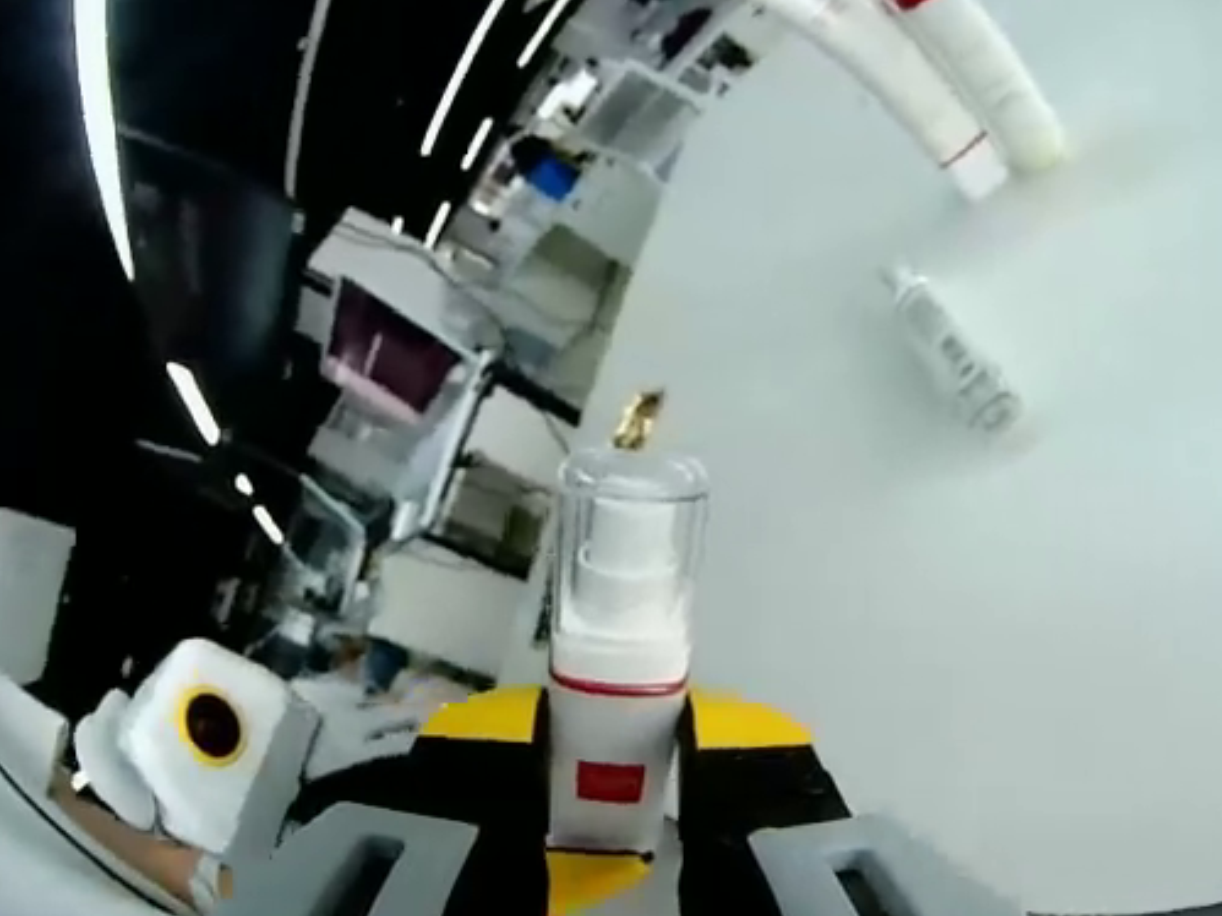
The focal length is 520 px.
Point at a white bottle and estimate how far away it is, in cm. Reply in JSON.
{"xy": [630, 508], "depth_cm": 8.6}
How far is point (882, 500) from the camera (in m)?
0.22
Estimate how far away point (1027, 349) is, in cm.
17.5
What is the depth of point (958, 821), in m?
0.12
